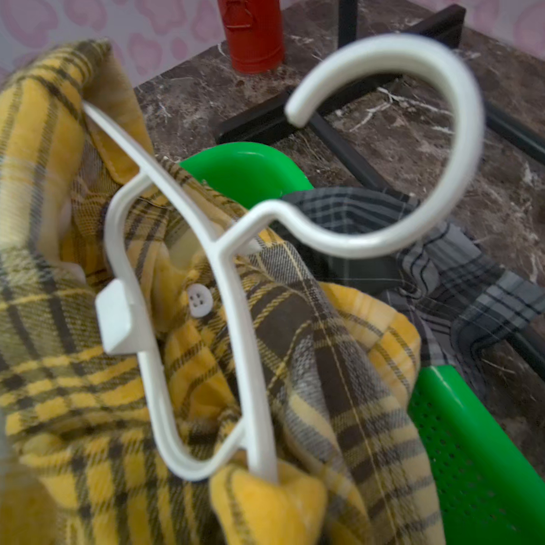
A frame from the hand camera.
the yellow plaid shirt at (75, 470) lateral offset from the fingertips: left by 53 mm
